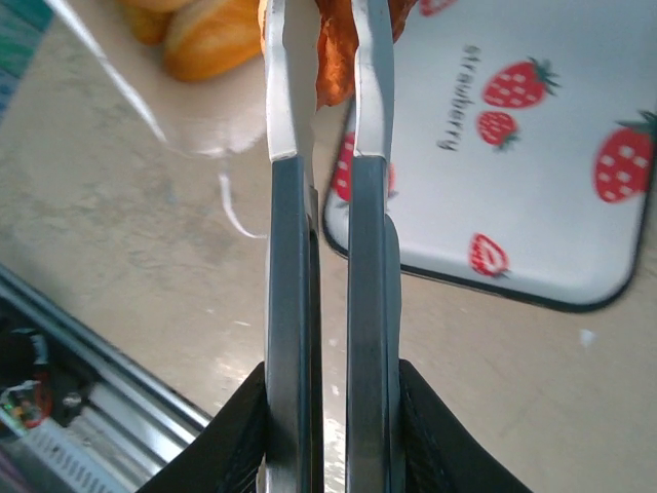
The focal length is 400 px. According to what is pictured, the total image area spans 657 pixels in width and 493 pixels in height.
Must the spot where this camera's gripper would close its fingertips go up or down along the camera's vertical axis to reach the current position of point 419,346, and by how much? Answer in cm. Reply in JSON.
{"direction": "down", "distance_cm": 6.0}

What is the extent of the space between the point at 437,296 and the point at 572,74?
23.3 cm

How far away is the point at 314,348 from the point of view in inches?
3.16

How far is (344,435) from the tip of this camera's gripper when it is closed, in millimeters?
32

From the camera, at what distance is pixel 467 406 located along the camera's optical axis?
1.127 ft

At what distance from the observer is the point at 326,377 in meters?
0.085

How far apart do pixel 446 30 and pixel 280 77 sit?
1.229 feet

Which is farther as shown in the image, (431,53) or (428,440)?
(431,53)

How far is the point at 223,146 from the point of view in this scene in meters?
0.333

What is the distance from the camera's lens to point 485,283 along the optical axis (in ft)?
1.156

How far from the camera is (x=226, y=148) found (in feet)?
1.091

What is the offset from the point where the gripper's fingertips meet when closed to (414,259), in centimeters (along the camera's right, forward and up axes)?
(7.8, 27.7, 1.9)

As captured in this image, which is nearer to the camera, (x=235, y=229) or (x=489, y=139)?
(x=489, y=139)

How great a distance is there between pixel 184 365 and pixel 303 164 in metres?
0.397

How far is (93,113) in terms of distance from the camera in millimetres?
520

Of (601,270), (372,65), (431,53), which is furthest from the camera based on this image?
(431,53)

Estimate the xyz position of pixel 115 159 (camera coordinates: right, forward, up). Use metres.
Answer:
(-0.265, 0.497, 0.105)

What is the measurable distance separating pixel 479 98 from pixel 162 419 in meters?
0.458

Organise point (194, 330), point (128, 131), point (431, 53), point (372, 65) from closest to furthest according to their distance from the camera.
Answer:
point (372, 65), point (431, 53), point (194, 330), point (128, 131)

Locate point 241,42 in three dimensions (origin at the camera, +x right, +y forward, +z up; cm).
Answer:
(-8.2, 37.7, 19.0)

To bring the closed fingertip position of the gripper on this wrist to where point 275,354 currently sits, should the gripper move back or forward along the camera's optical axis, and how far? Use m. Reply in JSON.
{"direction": "back", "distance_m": 0.018}

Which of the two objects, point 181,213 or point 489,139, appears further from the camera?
point 181,213

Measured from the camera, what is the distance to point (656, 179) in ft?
1.069

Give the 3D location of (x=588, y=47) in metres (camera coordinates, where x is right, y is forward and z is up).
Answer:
(0.234, 0.357, 0.176)

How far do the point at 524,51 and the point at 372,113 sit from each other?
367 mm

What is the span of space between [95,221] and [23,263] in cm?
12.3

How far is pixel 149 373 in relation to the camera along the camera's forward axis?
43.7 centimetres
